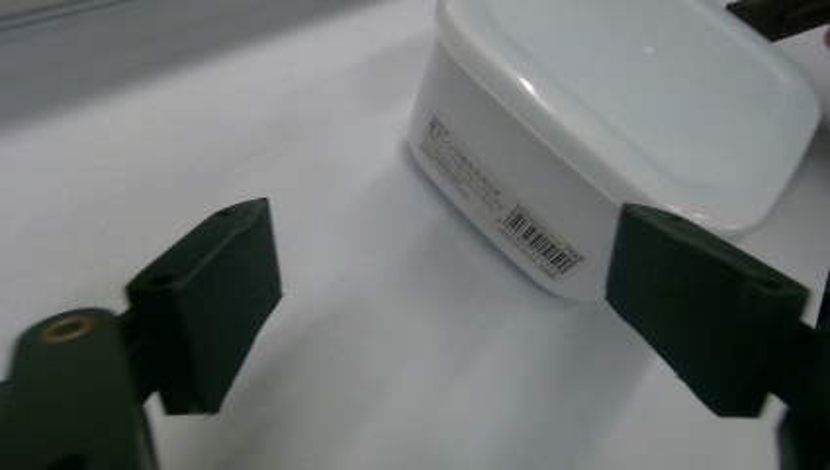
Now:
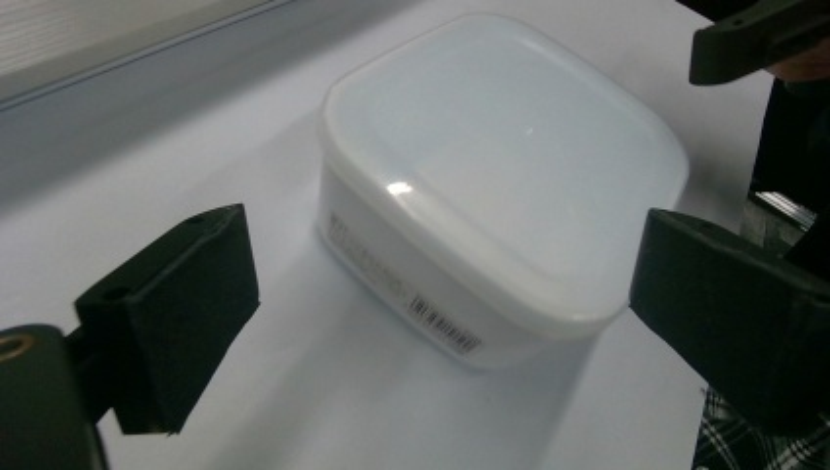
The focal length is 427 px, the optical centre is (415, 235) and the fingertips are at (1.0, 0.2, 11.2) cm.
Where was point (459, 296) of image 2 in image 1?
[570, 200]
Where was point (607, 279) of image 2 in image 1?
[744, 193]
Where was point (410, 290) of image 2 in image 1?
[509, 201]
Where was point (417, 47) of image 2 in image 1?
out of view
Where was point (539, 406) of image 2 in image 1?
[627, 348]
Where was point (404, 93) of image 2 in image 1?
out of view
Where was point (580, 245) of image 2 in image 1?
[711, 159]
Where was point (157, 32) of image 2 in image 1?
out of view
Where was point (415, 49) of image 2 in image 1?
out of view
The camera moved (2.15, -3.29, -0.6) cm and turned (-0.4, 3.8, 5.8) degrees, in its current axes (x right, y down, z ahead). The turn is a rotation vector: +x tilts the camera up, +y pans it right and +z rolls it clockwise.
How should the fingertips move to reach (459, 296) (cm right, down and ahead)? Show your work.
In image 1: (570, 200)
Lens distortion: small
Without the rotation = (570, 200) rotated by (0.4, -3.8, -5.8) degrees = (534, 184)
Disparity in y = 184 - 296 = -112 px
Pixels from centre = 184 - 235 = -51 px
Depth = (focal length * move down - pixels from centre * move ahead) / disparity = (427 * (-3.29) - (-51) * (-0.6)) / (-112) = (-1404.83 - 30.6) / (-112) = -1435.43 / (-112) = 12.8 cm
Right of the camera = (x - centre x) * depth / focal length = (459 - 415) * 12.8 / 427 = 1.3 cm
Down from the camera = (y - centre y) * depth / focal length = (296 - 235) * 12.8 / 427 = 1.8 cm
From the fingertips = (right, down, depth) - fingertips = (1.3, 1.8, 12.8) - (1.0, 0.2, 11.2) = (0.3, 1.6, 1.6) cm
If I closed now, would that point be between the fingertips? no
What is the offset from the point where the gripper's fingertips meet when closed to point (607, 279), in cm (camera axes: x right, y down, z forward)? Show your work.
In image 1: (744, 193)
Lens distortion: small
Without the rotation = (744, 193) rotated by (0.4, -3.8, -5.8) degrees = (696, 162)
Disparity in y = 162 - 279 = -117 px
Pixels from centre = 162 - 235 = -73 px
Depth = (focal length * move down - pixels from centre * move ahead) / disparity = (427 * (-3.29) - (-73) * (-0.6)) / (-117) = (-1404.83 - 43.8) / (-117) = -1448.63 / (-117) = 12.4 cm
Right of the camera = (x - centre x) * depth / focal length = (607 - 415) * 12.4 / 427 = 5.6 cm
Down from the camera = (y - centre y) * depth / focal length = (279 - 235) * 12.4 / 427 = 1.3 cm
From the fingertips = (right, down, depth) - fingertips = (5.6, 1.3, 12.4) - (1.0, 0.2, 11.2) = (4.6, 1.1, 1.2) cm
If I closed now, would that point be between the fingertips? maybe
